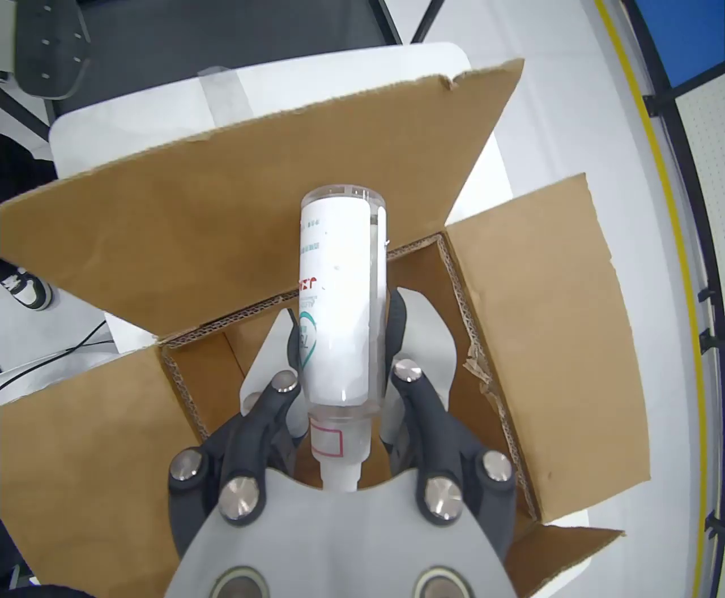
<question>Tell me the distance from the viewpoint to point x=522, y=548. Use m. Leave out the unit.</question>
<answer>0.232</answer>
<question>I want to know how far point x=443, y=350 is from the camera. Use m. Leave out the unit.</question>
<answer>0.093</answer>
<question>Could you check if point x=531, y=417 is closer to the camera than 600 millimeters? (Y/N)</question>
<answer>Y.</answer>
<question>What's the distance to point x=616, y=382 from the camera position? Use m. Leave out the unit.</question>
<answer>0.239</answer>
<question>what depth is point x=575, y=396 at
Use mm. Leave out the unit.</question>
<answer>241</answer>
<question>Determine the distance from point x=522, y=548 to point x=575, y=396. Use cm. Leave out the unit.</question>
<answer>14.5</answer>
